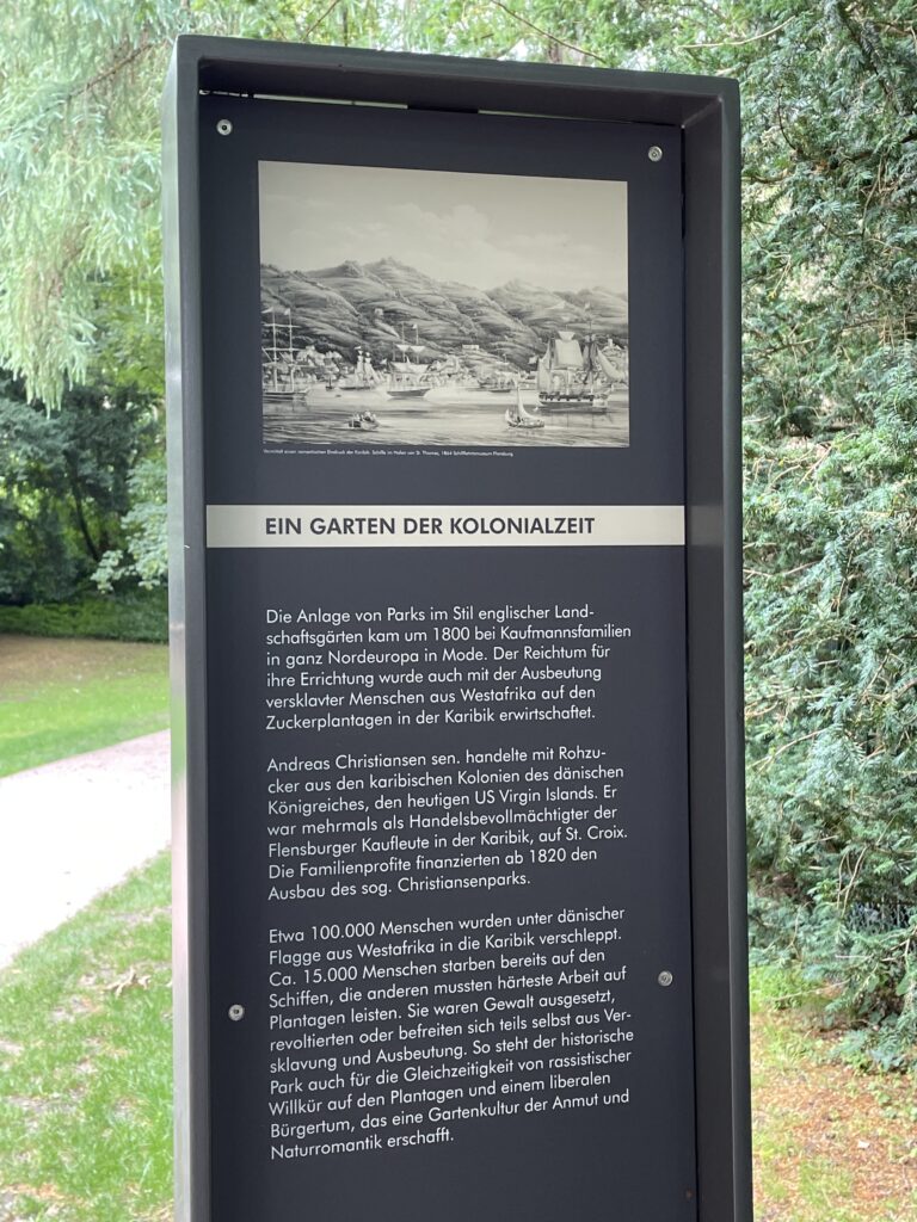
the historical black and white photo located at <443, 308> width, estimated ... 0.30 metres.
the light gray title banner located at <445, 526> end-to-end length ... 0.40 metres.
